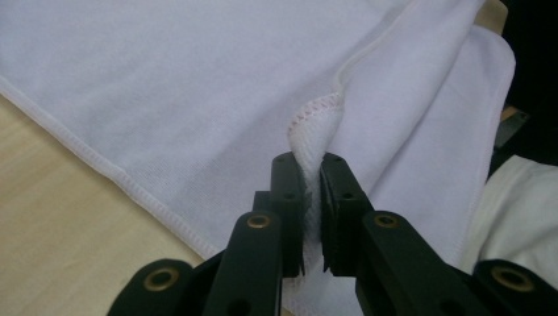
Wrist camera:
Which is nearer to the camera, would you say: the towel at 198,79 or the surface at 183,187?
A: the surface at 183,187
B: the towel at 198,79
=> A
How far does the camera sit from the surface at 196,71?
A: 38.8cm
B: 19.7cm
=> B
what depth is the surface at 286,113 at
A: 54.4cm
B: 19.5cm
C: 90.9cm
D: 32.6cm
=> B
